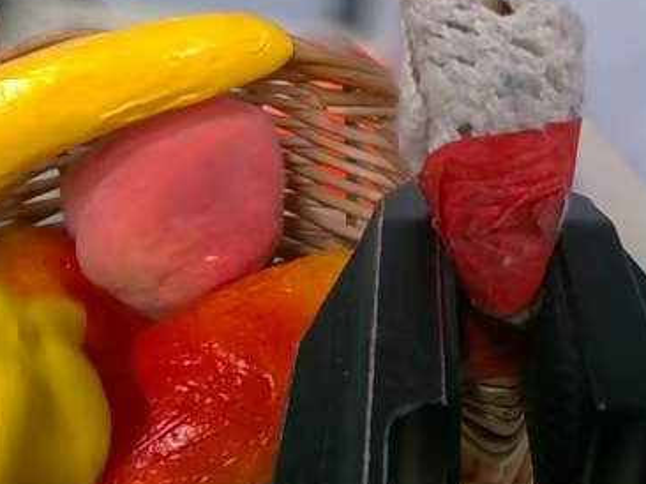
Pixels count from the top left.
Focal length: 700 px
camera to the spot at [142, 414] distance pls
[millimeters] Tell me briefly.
In this image, the depth of the spot at [142, 414] is roughly 166 mm.

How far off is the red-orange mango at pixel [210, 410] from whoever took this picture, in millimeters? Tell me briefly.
The red-orange mango at pixel [210, 410] appears at a camera distance of 167 mm.

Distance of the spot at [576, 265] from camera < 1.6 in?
No.

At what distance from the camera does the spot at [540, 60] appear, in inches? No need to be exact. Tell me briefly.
Measured from the camera, the spot at [540, 60] is 2 in away.

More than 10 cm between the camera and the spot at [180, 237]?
Yes.

